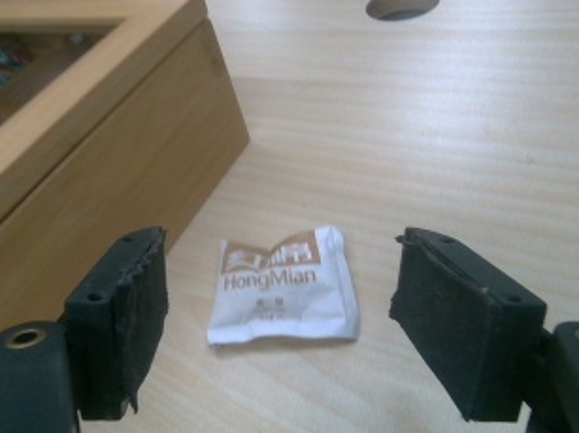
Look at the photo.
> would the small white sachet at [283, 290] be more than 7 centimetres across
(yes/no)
no
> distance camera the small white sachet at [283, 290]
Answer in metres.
The depth is 0.16 metres.
